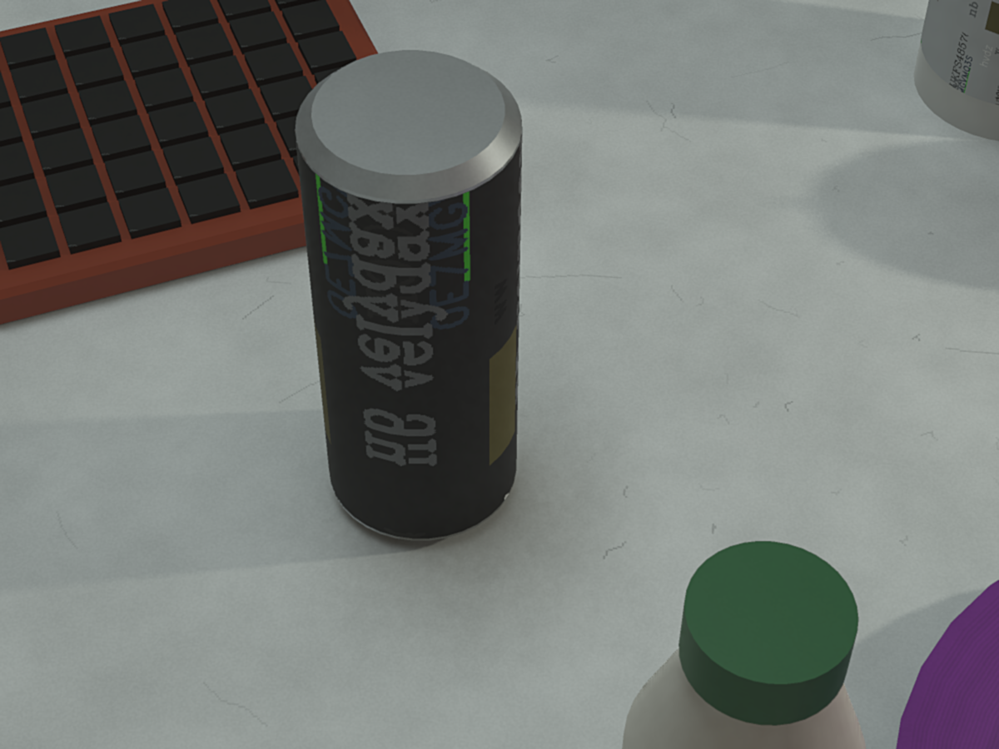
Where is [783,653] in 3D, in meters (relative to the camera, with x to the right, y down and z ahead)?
(0.048, 0.047, 0.316)

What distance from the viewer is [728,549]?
1.086 ft

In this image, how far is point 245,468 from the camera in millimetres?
534

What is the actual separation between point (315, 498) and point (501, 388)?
75 mm

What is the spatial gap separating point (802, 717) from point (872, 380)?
0.820 ft

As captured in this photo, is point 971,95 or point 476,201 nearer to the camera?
point 476,201

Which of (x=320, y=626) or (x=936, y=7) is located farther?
(x=936, y=7)

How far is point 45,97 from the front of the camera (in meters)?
0.62

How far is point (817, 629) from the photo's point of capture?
32.0cm

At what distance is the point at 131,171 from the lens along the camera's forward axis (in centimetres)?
59.4

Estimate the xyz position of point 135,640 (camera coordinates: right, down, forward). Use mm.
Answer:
(-96, 70, 494)

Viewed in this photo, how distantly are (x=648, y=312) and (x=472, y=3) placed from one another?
0.546ft

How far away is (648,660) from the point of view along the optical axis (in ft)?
1.61

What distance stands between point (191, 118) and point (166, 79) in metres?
0.02

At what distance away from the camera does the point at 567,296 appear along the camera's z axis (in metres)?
0.58

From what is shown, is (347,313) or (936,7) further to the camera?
(936,7)

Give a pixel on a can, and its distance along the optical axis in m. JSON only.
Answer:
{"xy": [415, 287], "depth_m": 0.439}

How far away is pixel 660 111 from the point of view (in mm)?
641
